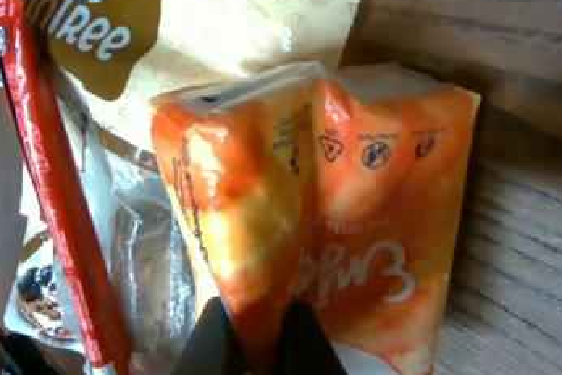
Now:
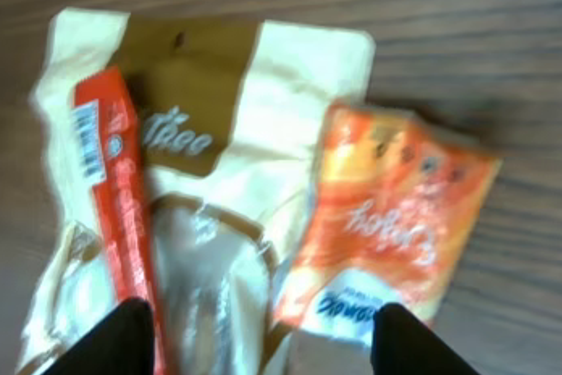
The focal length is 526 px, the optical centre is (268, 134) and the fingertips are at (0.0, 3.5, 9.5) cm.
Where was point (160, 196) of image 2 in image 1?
[79, 111]
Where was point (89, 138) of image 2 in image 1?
out of view
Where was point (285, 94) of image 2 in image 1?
out of view
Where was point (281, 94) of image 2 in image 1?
out of view
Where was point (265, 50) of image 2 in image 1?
out of view
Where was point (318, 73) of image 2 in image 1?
out of view
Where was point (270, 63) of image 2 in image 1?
out of view
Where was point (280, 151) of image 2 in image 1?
[215, 68]
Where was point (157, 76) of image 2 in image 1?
out of view
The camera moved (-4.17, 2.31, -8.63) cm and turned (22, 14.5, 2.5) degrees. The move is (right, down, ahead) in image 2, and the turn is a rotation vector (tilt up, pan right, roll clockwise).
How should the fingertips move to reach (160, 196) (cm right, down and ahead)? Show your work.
Match in image 1: (79, 111)
Lens distortion: small
Without the rotation = (79, 111) rotated by (-22, -14.5, -2.5) degrees = (-108, 347)
Parallax in x = -108 - 160 = -268 px
Pixels from centre = -108 - 268 = -376 px
Depth = (focal length * move right - pixels from centre * move ahead) / parallax = (526 * (-4.17) - (-376) * (-8.63)) / (-268) = (-2193.42 - 3244.88) / (-268) = -5438.3 / (-268) = 20.3 cm
Right of the camera = (x - centre x) * depth / focal length = (160 - 268) * 20.3 / 526 = -4.2 cm
Down from the camera = (y - centre y) * depth / focal length = (196 - 134) * 20.3 / 526 = 2.4 cm
From the fingertips = (right, down, depth) - fingertips = (-4.2, 2.4, 20.3) - (0.0, 3.5, 9.5) = (-4.2, -1.1, 10.8) cm
Is that point where the fingertips would close? no
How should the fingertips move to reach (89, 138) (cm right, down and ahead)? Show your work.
Match in image 1: out of view, so can't triangulate
Depth by eye: about 20.5 cm
Right of the camera = (x - centre x) * depth / focal length = (89 - 268) * 20.5 / 526 = -7.0 cm
Down from the camera = (y - centre y) * depth / focal length = (138 - 134) * 20.5 / 526 = 0.2 cm
From the fingertips = (right, down, depth) - fingertips = (-7.0, 0.2, 20.5) - (0.0, 3.5, 9.5) = (-7.0, -3.3, 11.0) cm
Is that point where the fingertips would close? no
